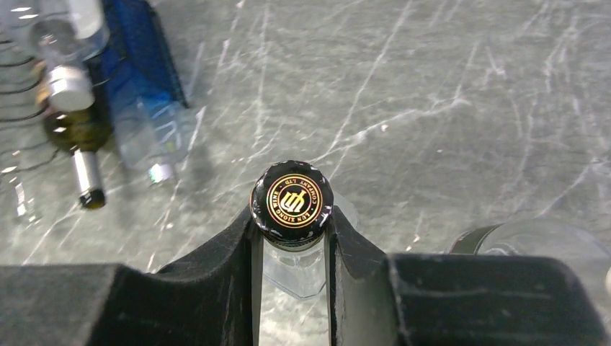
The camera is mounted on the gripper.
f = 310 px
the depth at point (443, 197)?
Somewhere near 15.2 in.

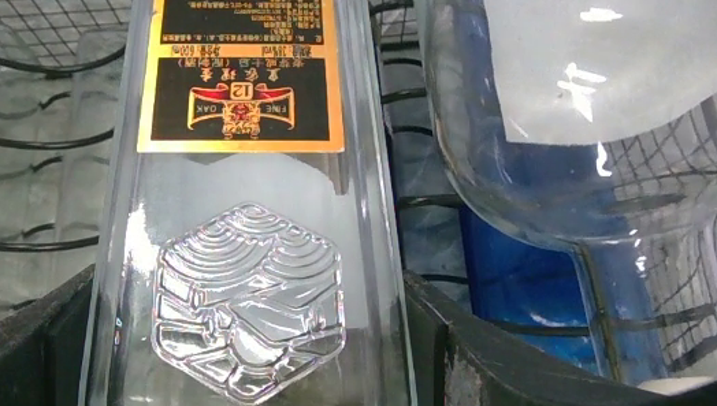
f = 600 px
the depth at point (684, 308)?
Somewhere near 5.6 in.

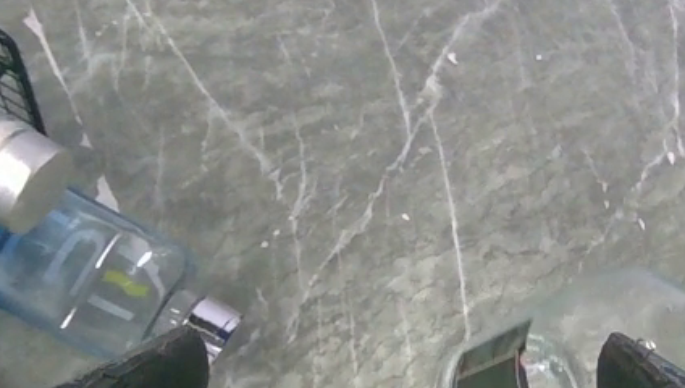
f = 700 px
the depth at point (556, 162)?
Somewhere near 20.0 in.

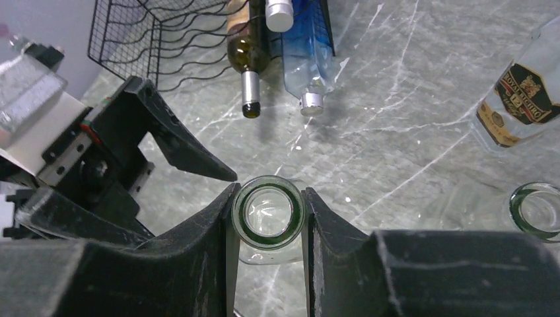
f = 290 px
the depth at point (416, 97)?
Somewhere near 17.0 in.

